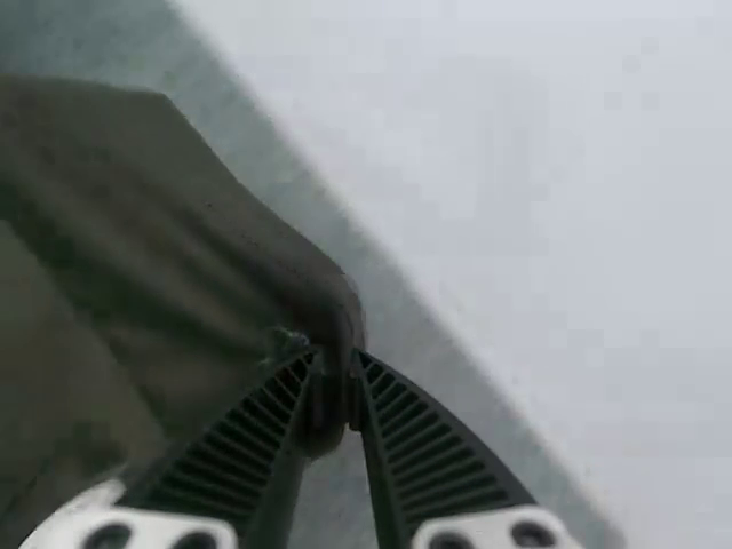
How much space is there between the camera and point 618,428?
0.397 meters

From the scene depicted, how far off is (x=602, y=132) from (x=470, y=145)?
0.072 meters

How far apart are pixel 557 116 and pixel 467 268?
4.55 inches

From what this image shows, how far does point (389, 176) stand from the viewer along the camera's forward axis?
0.338 meters

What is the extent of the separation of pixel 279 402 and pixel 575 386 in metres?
0.326

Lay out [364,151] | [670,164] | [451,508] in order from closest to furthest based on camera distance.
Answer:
[451,508]
[670,164]
[364,151]

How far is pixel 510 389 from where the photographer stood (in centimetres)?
40.9

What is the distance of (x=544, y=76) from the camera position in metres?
0.283

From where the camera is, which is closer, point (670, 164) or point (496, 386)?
point (670, 164)

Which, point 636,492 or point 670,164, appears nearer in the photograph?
point 670,164

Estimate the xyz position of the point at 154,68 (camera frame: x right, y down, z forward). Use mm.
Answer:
(-125, -117, 291)

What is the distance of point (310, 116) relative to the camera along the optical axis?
331 mm

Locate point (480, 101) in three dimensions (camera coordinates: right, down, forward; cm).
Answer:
(5.8, -9.8, 29.2)

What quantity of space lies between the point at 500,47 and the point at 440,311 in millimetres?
187

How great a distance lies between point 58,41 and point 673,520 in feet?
1.834

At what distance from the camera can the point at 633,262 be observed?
0.322 metres

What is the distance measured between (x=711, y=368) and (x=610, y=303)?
0.090 m

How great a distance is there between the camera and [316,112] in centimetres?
32.8

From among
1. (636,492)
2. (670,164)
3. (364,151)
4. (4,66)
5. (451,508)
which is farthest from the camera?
(636,492)

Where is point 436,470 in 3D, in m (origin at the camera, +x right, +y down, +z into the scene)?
(0.010, 0.034, 0.091)

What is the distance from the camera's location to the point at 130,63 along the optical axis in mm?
283

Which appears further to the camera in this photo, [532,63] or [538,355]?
[538,355]

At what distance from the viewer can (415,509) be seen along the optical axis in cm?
8.2
